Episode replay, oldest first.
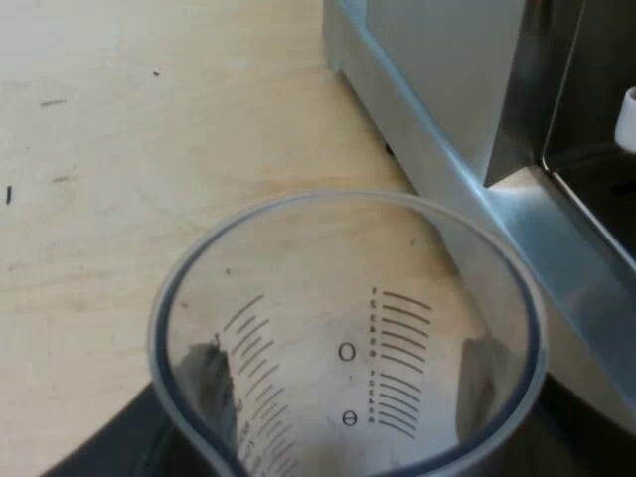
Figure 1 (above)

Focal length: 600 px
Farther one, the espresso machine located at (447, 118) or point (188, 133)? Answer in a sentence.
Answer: Point (188, 133) is farther.
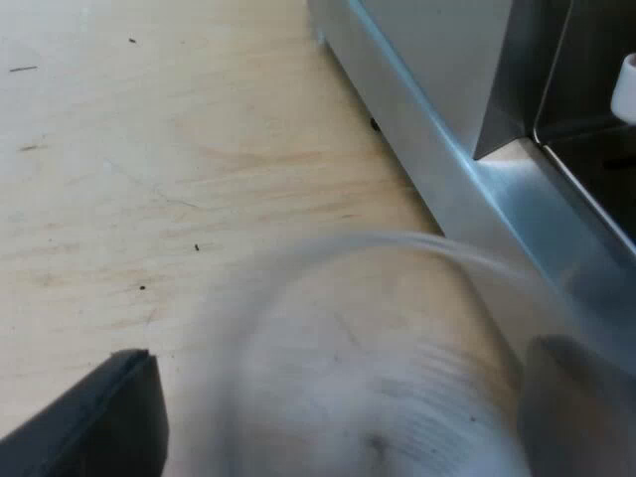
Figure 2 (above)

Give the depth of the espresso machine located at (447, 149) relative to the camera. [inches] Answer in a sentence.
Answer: The depth is 7.9 inches.
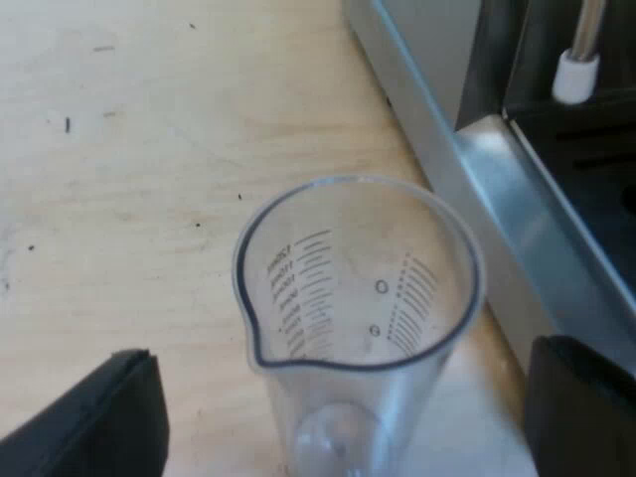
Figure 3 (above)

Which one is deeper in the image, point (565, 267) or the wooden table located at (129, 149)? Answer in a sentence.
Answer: My answer is the wooden table located at (129, 149).
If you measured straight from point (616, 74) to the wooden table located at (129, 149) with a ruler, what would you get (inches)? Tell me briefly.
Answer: Around 8.9 inches.
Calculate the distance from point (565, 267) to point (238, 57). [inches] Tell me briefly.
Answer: Somewhere around 9.3 inches.
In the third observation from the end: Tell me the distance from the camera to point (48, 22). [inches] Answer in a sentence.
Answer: I'd say 14.3 inches.
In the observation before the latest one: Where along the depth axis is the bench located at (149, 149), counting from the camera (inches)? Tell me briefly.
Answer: Somewhere near 10.3 inches.
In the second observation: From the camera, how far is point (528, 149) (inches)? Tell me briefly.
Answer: 7.4 inches or so.
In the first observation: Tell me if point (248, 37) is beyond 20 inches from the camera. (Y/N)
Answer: N
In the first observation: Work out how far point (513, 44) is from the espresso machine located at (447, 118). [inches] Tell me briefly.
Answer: Roughly 1.8 inches in a straight line.
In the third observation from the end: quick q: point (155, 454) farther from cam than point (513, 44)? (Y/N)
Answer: N
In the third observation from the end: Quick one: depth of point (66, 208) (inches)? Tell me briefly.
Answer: Somewhere near 10.2 inches.
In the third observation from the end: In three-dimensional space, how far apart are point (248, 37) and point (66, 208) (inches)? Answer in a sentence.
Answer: I get 6.2 inches.
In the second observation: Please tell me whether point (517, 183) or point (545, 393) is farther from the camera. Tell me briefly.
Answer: Point (517, 183), I'd say.
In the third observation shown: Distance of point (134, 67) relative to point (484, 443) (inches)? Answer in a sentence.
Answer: That's roughly 10.8 inches.
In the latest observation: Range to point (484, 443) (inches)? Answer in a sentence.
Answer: The depth is 8.6 inches.
